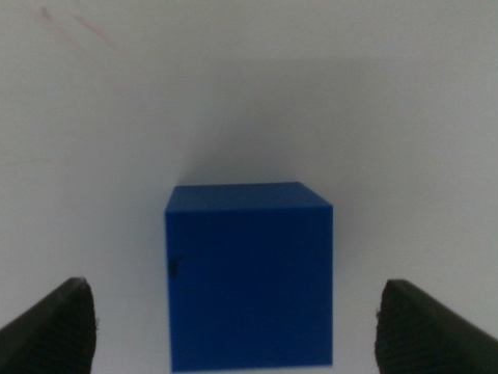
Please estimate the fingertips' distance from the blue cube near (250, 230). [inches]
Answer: 1.1 inches
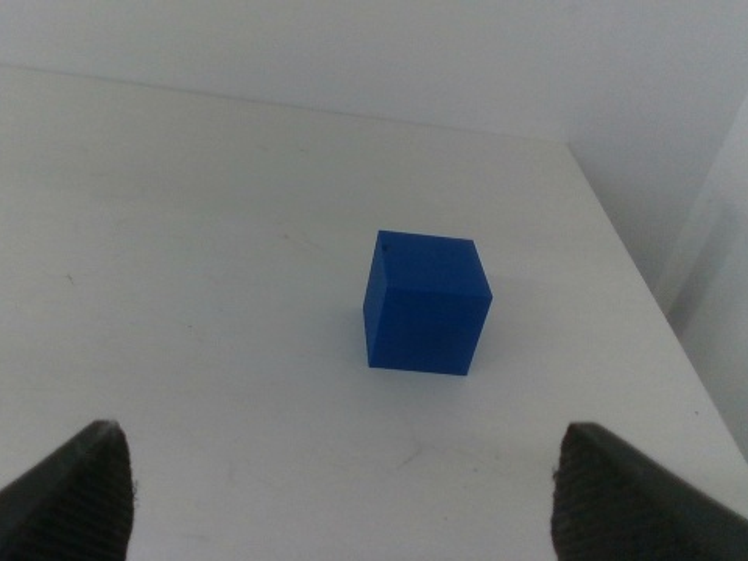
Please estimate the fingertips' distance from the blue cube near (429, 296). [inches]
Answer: 8.6 inches
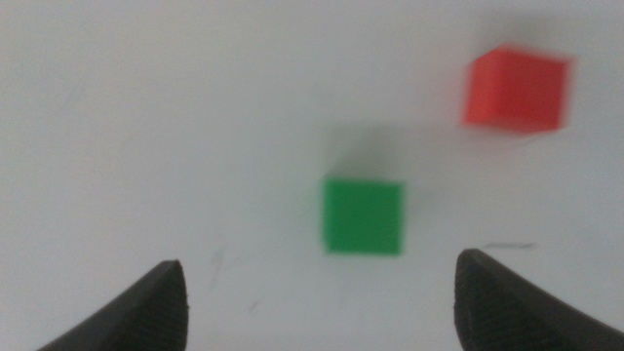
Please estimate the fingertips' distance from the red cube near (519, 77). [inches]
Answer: 8.7 inches
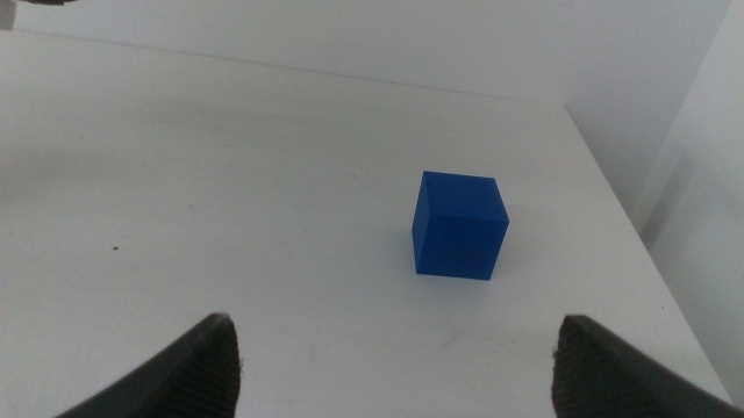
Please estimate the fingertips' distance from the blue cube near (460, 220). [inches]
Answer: 8.6 inches
